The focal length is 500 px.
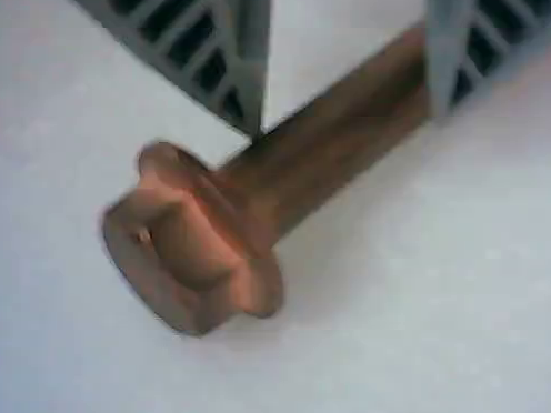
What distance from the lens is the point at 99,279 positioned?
153 millimetres

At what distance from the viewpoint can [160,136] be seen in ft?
0.45

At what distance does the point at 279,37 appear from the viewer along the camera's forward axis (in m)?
0.13

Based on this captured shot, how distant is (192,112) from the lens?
137 millimetres

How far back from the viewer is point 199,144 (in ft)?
0.46

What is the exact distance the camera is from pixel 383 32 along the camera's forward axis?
13.5cm

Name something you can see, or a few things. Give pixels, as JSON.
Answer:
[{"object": "copper bolt", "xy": [249, 202]}]
